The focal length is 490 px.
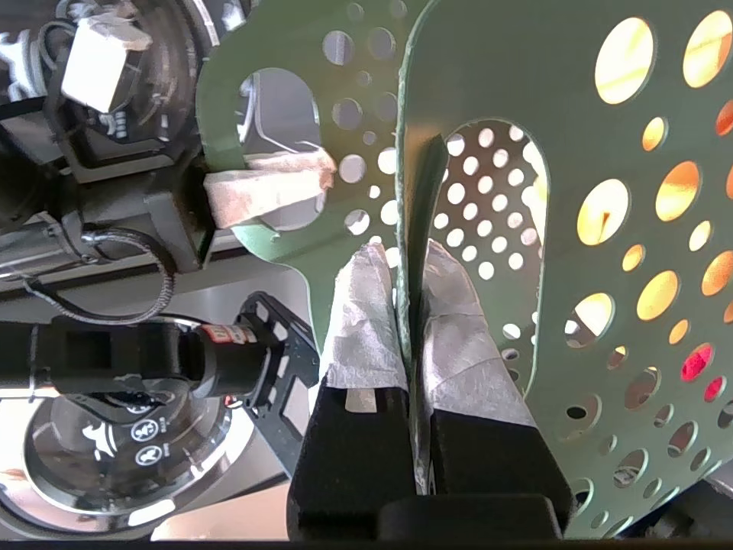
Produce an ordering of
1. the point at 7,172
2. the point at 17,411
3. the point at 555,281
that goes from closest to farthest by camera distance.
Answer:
the point at 555,281 < the point at 7,172 < the point at 17,411

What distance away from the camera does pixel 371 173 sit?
1.009 feet

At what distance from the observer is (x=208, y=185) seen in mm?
286

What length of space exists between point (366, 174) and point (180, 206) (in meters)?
0.113

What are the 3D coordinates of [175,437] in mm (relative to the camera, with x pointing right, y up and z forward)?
(-464, -393, 1175)

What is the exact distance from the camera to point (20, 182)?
0.262 m

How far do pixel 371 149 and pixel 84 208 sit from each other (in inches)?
6.83

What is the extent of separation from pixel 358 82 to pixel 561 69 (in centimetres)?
17.0

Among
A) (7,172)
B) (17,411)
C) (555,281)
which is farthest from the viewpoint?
(17,411)

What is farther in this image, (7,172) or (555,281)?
(7,172)

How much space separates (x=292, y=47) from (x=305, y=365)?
0.395 metres

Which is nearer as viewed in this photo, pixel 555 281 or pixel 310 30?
pixel 555 281

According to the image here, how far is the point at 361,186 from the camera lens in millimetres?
309

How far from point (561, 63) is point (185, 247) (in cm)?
21.8

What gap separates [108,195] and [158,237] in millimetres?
39

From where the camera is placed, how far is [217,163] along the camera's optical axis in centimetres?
28.6

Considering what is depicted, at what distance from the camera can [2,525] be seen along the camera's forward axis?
3.261 feet

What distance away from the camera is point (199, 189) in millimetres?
282

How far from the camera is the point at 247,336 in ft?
2.021

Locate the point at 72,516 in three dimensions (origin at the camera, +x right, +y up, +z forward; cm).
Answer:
(-65.8, -53.8, 106.9)

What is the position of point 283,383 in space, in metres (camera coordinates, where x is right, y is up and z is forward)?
(-0.101, -0.131, 0.589)

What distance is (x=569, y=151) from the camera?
5.91 inches
